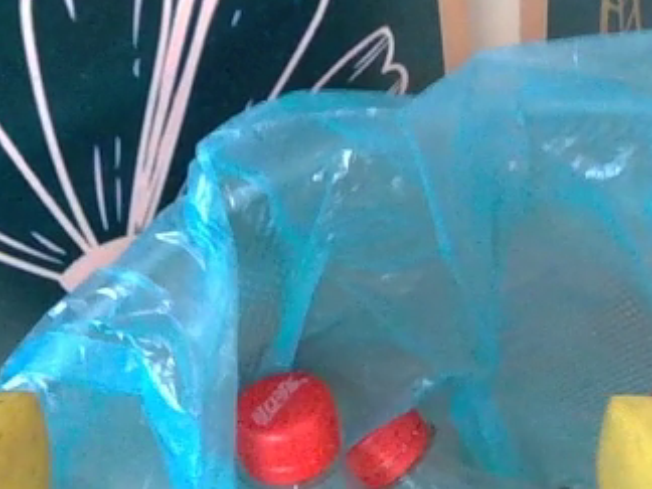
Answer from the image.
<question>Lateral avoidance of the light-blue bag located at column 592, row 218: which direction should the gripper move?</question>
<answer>left</answer>
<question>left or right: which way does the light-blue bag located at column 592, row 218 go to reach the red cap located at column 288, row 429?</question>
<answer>left</answer>
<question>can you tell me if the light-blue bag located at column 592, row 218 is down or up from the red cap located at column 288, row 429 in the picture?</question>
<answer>up</answer>
